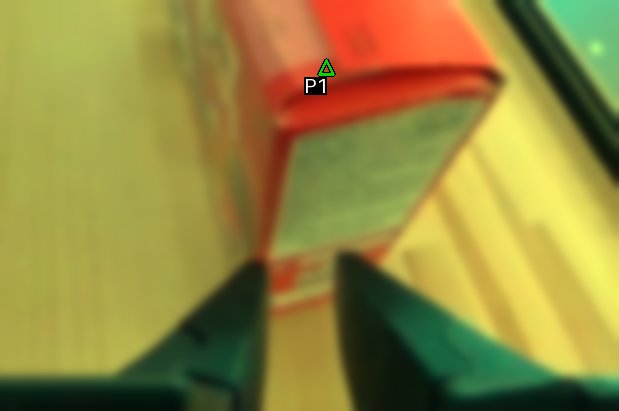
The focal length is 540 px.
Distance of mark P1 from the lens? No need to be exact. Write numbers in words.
Eighty-five millimetres.
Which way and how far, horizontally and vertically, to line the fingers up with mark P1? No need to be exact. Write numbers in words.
One millimetre to the right; forty-three millimetres up.
